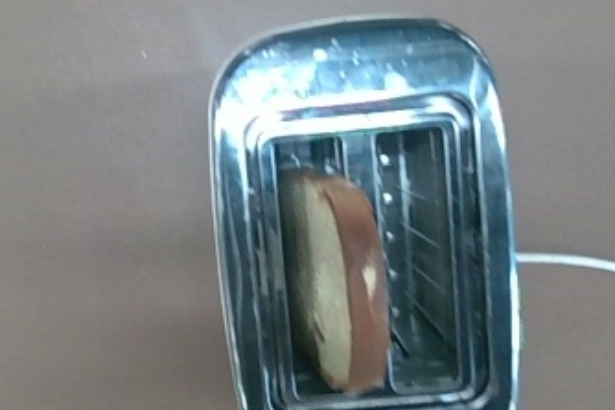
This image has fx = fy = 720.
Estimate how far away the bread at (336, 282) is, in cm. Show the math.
True size ≈ 10.5 cm
Endpoints: (327, 174), (345, 390)
Size in the image = √((345 − 327)² + (390 − 174)²) = 217 px
Distance = focal length × true size / size in the image = 720 × 10.5 / 217 = 34.8 cm
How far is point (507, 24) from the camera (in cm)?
53.5
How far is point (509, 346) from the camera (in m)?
0.377
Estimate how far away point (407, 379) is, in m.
0.387
